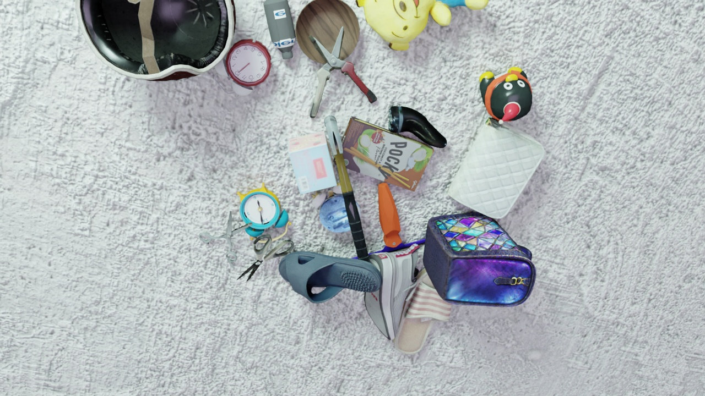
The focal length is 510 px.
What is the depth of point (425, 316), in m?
1.208
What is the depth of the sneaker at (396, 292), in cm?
118.4
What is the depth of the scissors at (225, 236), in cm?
109.9
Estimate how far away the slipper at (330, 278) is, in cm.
107.8
